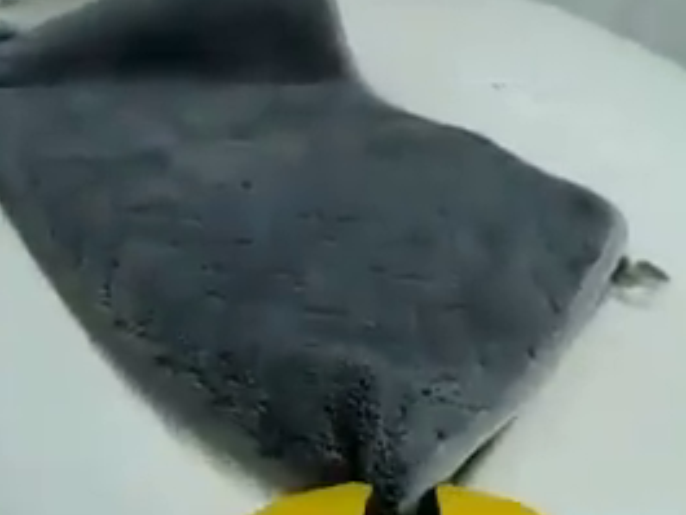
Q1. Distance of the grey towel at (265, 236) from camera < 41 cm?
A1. Yes

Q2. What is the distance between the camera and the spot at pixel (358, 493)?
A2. Roughly 10.4 cm from the viewpoint.

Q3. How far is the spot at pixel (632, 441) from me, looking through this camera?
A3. 16.2 cm, roughly.

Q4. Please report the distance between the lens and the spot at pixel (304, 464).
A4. Roughly 13.0 cm from the viewpoint.

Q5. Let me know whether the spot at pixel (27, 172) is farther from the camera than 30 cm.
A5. No

